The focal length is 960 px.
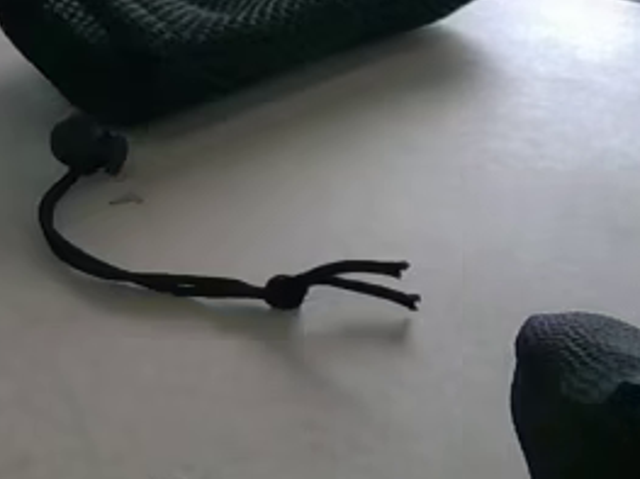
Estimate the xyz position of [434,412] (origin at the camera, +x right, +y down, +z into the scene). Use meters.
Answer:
(0.022, 0.034, 0.195)

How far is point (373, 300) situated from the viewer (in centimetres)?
22.5

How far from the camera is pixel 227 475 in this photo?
17.8 cm

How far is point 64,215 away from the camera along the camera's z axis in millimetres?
252

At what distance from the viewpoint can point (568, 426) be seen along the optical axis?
0.086 m

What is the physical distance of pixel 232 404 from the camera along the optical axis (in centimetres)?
19.4

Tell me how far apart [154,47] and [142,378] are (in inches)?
4.51

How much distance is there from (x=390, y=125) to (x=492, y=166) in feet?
0.120

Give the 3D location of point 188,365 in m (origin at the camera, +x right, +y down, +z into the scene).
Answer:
(-0.028, 0.027, 0.204)

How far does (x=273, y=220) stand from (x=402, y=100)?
84 mm

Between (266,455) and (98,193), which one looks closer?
(266,455)

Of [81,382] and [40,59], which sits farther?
[40,59]

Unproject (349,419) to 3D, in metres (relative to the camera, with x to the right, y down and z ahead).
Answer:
(0.006, 0.036, 0.192)

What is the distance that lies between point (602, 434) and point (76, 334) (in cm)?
15.2

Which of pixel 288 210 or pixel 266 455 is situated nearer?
pixel 266 455

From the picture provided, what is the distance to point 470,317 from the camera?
0.221m

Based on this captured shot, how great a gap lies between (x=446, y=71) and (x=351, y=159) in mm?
70

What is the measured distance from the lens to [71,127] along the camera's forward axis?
26.3 cm

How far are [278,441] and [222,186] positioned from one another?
10.0 cm

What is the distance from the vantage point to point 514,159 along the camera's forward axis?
28.4cm

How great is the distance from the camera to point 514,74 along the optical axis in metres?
0.334
